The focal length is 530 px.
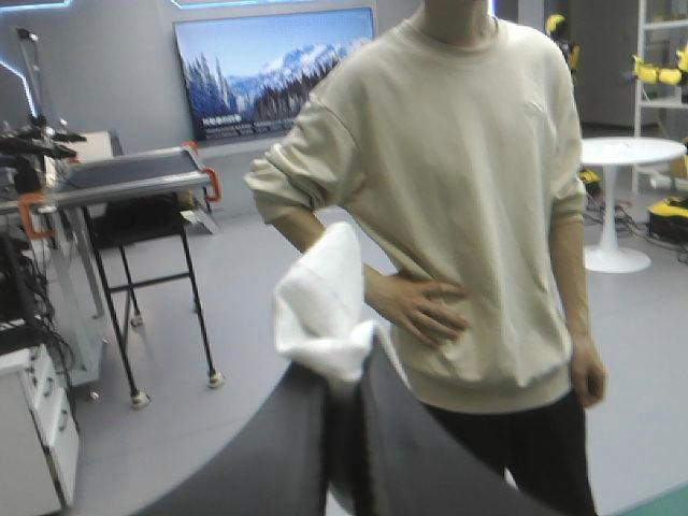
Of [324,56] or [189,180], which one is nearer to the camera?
[189,180]

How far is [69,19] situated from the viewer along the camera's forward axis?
4.940m

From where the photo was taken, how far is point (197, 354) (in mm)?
3125

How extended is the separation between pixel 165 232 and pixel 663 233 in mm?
3418

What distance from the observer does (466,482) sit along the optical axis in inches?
2.56

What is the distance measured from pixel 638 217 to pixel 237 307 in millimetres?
3203

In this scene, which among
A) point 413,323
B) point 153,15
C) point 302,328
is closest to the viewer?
point 302,328

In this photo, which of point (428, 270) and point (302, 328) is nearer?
point (302, 328)

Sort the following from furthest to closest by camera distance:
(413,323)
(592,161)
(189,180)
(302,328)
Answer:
(592,161) > (189,180) > (413,323) > (302,328)

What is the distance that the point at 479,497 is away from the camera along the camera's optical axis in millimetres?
61

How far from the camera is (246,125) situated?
540.2 cm

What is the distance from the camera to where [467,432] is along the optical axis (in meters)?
0.935

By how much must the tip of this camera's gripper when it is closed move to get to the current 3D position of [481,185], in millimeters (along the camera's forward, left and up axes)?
(715, -220, 104)

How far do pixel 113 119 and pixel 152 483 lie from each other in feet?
12.984

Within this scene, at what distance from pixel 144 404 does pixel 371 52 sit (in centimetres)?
241.5

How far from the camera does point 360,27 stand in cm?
543.9

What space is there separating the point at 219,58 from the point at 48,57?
5.055 feet

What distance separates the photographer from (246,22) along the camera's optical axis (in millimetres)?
5188

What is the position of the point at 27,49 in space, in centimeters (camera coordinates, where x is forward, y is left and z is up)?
(257.9, 149.9, 87.3)

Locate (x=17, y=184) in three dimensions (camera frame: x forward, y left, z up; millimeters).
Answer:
(2292, 1373, 202)

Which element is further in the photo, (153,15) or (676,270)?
(153,15)

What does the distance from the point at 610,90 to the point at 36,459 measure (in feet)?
20.341

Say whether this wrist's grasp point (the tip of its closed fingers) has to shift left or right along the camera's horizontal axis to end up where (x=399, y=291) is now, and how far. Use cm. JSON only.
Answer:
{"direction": "right", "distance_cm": 9.6}

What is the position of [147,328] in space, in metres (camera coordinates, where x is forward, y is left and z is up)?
(3.510, 1.260, -0.637)

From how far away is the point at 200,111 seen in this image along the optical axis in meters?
5.276

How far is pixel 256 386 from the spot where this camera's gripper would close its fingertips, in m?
2.774

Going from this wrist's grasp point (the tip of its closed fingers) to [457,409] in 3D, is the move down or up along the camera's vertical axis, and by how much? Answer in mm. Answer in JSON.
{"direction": "down", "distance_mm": 273}
